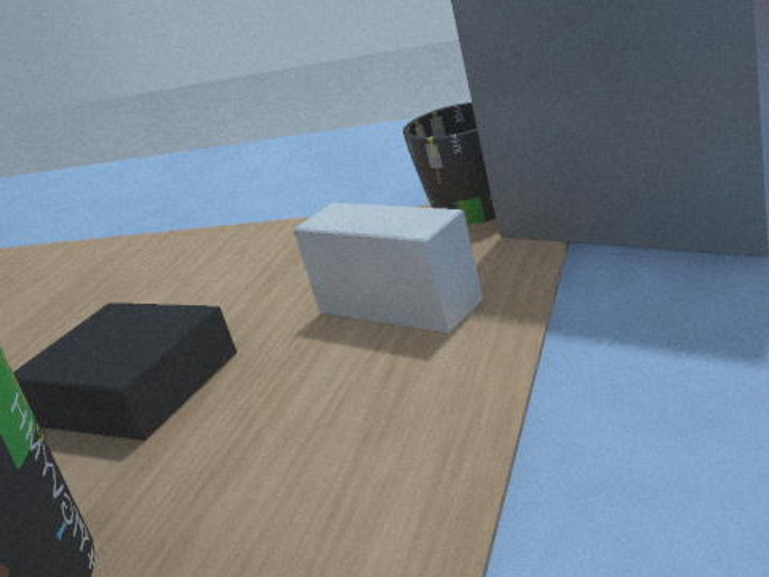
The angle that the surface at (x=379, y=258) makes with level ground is 90 deg.
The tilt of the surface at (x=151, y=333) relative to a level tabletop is 0 deg.
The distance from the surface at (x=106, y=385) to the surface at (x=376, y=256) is 10.5 cm.
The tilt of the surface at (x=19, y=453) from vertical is 1 deg.
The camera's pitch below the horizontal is 26 deg.
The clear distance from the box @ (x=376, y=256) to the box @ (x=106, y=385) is 3.8 cm.
